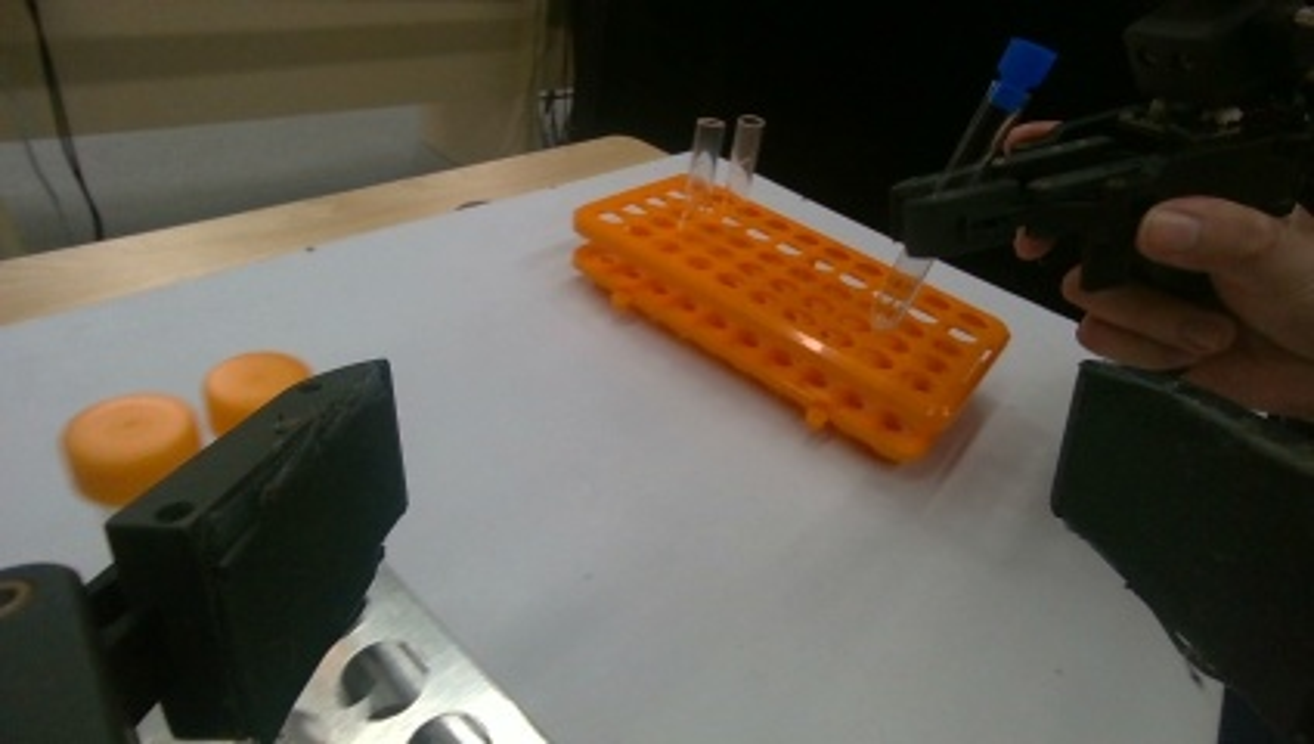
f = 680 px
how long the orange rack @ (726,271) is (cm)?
24.1 cm
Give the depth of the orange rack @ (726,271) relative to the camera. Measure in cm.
37.8 cm
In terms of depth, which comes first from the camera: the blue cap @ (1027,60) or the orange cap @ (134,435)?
The orange cap
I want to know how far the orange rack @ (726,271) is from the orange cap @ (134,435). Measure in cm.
29.7 cm
